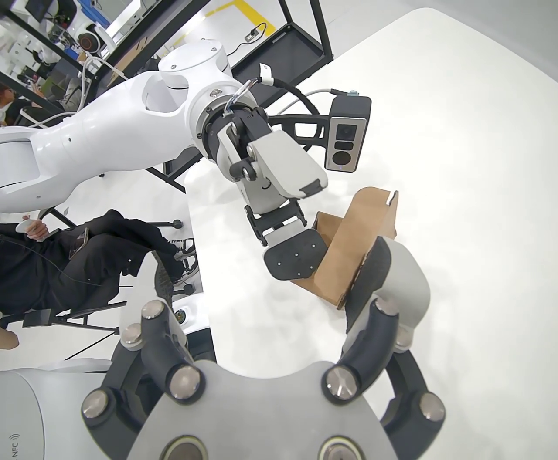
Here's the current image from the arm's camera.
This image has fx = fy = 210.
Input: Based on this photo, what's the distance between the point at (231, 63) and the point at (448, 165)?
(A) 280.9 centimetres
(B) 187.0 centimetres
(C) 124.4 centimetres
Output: B
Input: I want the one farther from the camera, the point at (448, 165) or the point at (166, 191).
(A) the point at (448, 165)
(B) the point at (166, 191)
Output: B
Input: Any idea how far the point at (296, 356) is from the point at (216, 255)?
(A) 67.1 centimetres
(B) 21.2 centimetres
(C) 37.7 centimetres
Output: B
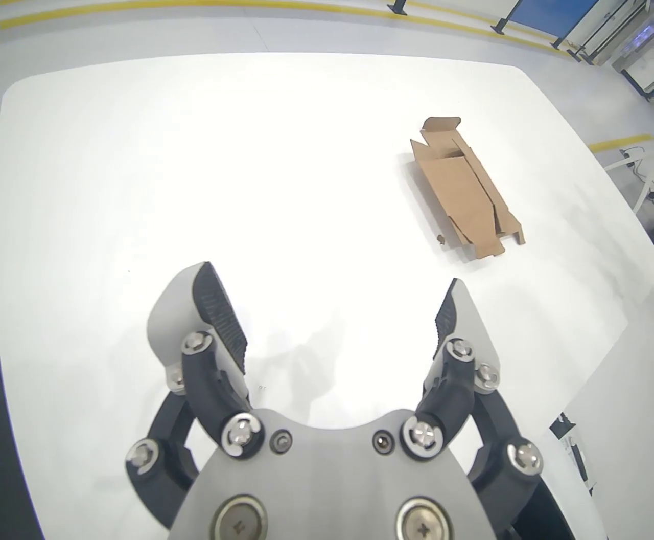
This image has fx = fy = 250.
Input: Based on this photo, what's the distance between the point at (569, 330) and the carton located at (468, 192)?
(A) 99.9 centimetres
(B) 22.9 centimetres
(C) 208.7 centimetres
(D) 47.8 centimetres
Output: B
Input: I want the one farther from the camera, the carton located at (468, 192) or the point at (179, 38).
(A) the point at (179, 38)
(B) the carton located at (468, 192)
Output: A
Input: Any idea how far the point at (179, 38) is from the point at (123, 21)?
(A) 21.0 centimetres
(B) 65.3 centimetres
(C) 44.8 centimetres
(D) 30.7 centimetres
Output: D
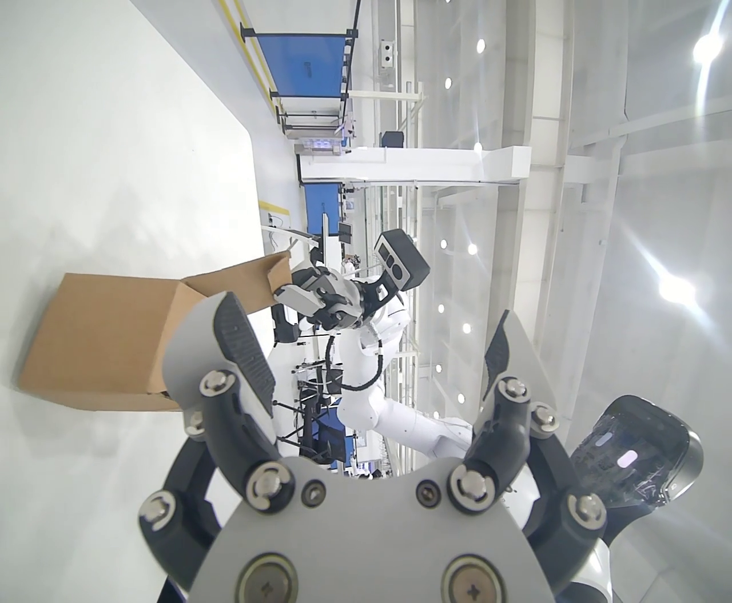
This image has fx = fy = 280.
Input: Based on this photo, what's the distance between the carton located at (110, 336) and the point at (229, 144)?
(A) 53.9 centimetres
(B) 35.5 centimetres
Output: A
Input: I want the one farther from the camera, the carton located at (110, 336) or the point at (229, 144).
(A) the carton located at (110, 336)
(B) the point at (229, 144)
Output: B
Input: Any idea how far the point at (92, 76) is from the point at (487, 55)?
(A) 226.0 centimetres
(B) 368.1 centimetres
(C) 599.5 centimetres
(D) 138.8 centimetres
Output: C
